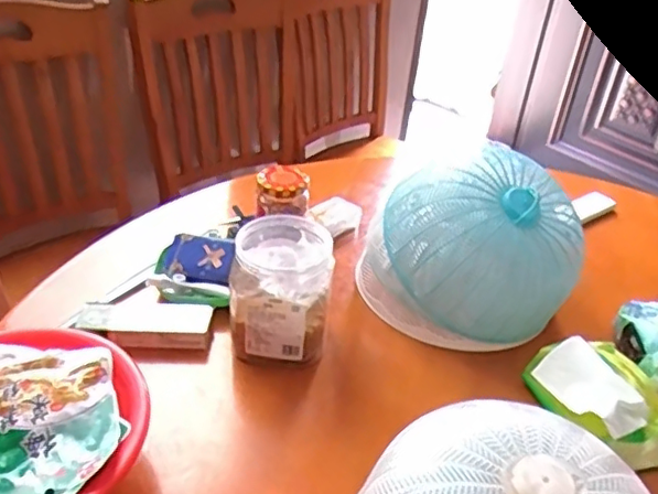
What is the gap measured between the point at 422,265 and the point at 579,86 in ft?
7.024

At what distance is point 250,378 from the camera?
0.701 m

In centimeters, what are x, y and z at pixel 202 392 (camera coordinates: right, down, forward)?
(-14.7, 16.8, 75.5)

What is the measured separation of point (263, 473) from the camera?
60.7 centimetres

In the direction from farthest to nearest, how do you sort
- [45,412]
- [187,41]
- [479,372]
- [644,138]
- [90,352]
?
[644,138]
[187,41]
[479,372]
[90,352]
[45,412]

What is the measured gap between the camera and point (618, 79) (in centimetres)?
247.1

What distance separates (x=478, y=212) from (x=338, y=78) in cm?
121.8

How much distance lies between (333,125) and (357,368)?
1.268 meters

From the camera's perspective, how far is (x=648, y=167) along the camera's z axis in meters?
2.461

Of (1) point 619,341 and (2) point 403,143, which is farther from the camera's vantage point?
(2) point 403,143

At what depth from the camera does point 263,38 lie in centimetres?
158.0

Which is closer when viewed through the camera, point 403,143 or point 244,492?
point 244,492

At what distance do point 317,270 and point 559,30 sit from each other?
234.6 centimetres

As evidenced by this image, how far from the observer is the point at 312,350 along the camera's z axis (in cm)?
70.9

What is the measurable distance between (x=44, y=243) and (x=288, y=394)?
0.943 m

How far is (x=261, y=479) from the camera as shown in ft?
1.975

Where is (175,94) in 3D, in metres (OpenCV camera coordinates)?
(-0.371, -0.369, 1.578)

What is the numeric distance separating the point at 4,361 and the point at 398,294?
0.417 metres

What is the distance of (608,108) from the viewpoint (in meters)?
2.540

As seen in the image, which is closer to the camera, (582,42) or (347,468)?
(347,468)

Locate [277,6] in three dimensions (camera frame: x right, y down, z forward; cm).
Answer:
(-12.4, -57.5, 155.9)

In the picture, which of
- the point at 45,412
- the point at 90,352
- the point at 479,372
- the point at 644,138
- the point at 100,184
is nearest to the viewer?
the point at 45,412

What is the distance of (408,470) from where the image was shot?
48.5 cm
